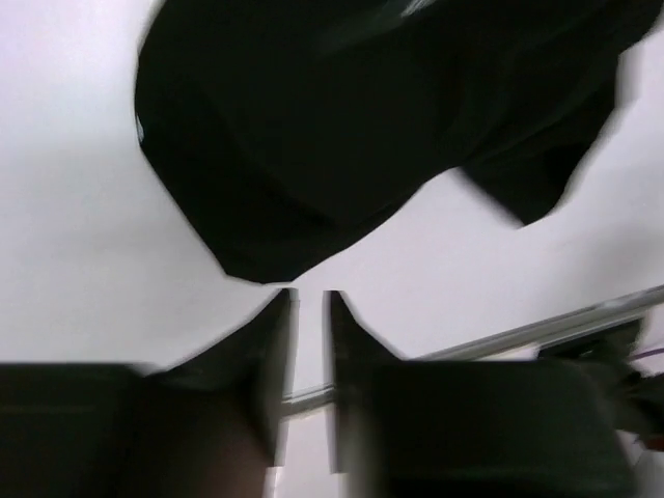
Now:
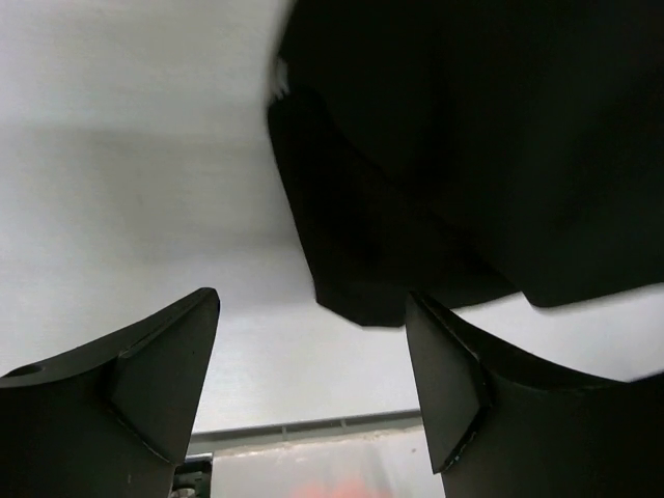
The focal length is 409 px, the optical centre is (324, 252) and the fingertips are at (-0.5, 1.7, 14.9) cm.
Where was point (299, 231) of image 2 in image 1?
[187, 217]
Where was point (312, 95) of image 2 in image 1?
[157, 135]
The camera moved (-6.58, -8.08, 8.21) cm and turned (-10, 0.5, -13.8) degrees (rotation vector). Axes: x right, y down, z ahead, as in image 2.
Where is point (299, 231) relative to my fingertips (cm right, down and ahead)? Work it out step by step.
Same point in image 1: (187, 217)
Lens distortion: small
Corrected for the turn = (187, 217) rotated by (10, -0.5, 13.8) degrees = (199, 110)
Parallax in y = 110 − 231 = -121 px
Pixels from centre = 110 − 252 = -142 px
Depth = (focal length × move down − pixels from centre × move ahead) ÷ parallax = (409 × (-8.08) − (-142) × 8.21) ÷ (-121) = (-3304.72 − (-1165.82)) ÷ (-121) = -2138.9 ÷ (-121) = 17.7 cm
Right of the camera = (x − centre x) × depth ÷ focal length = (299 − 324) × 17.7 ÷ 409 = -1.1 cm
Down from the camera = (y − centre y) × depth ÷ focal length = (231 − 252) × 17.7 ÷ 409 = -0.9 cm
From the fingertips = (right, down, depth) − fingertips = (-1.1, -0.9, 17.7) − (-0.5, 1.7, 14.9) = (-0.6, -2.6, 2.8) cm
If I closed now, would that point be between the fingertips? no
